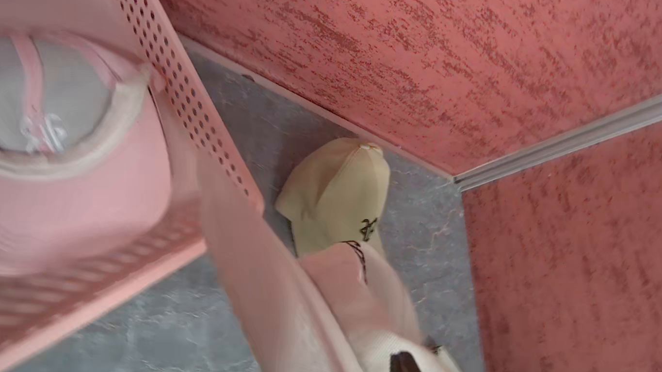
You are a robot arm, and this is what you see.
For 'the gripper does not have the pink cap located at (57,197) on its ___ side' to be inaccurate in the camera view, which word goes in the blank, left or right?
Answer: left
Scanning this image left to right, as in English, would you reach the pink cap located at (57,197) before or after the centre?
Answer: before
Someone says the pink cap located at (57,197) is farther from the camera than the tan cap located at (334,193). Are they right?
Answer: no
